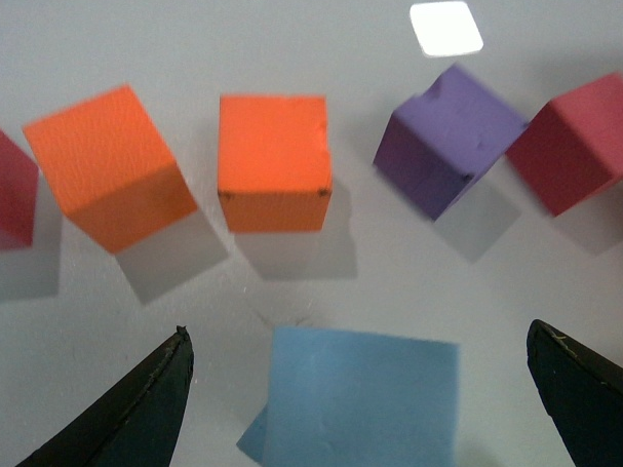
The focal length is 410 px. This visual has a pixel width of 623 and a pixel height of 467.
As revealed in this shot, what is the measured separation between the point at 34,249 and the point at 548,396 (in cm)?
27.4

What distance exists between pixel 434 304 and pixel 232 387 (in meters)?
0.132

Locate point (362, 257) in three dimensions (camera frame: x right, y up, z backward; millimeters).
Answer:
(33, -15, -264)

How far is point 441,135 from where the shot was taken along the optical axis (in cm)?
22.9

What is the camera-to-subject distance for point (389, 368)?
12.5 centimetres

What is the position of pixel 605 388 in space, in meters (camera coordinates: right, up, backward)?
(0.055, -0.029, -0.075)

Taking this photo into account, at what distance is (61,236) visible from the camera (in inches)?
9.97

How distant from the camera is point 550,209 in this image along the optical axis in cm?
28.3

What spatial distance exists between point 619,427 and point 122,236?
236 millimetres

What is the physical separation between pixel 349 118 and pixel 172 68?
0.134 m

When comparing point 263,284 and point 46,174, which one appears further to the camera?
point 263,284

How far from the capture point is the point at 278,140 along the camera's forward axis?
0.217 metres

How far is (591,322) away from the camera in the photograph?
26.2cm

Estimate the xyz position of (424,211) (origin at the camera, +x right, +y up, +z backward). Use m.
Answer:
(0.076, 0.014, -0.274)

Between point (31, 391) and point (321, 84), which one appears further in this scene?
point (321, 84)

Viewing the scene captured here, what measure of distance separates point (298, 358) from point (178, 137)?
0.208 meters

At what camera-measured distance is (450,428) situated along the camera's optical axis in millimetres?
119

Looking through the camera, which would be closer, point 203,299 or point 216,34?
point 203,299

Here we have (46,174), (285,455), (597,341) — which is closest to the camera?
(285,455)

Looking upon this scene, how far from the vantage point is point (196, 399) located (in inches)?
8.91

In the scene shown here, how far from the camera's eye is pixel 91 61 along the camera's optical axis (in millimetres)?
298

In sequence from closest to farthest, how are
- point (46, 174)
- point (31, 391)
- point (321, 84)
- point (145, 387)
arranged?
point (145, 387)
point (46, 174)
point (31, 391)
point (321, 84)

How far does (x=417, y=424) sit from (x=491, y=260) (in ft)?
0.590
